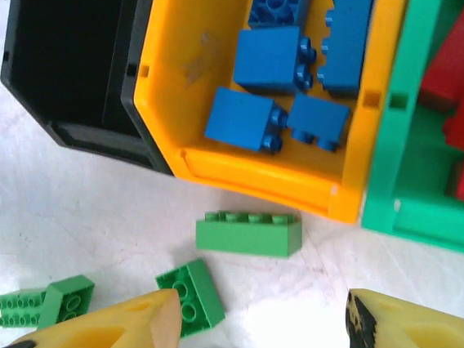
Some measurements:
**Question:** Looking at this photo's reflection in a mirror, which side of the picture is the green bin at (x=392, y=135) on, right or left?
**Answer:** left

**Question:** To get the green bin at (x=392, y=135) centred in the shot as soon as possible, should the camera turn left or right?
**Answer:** right

